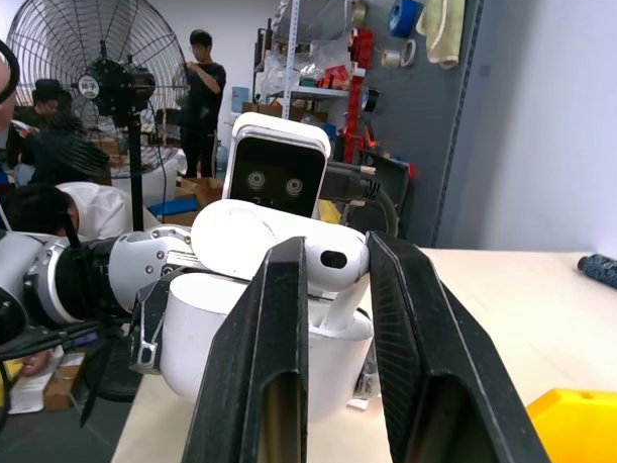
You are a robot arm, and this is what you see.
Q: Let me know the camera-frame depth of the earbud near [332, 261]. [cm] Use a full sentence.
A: The earbud near [332, 261] has a depth from the camera of 9.7 cm.
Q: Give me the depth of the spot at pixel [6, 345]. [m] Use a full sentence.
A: Looking through the camera, the spot at pixel [6, 345] is about 0.268 m away.
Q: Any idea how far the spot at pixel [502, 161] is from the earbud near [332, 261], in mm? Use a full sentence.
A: Measured point to point, the spot at pixel [502, 161] and the earbud near [332, 261] are 1108 mm apart.
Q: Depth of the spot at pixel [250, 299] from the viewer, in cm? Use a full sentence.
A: The camera is separated from the spot at pixel [250, 299] by 7.0 cm.
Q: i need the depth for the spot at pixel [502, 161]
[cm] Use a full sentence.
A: The camera is separated from the spot at pixel [502, 161] by 105.9 cm.
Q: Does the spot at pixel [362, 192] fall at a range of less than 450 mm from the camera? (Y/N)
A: Y
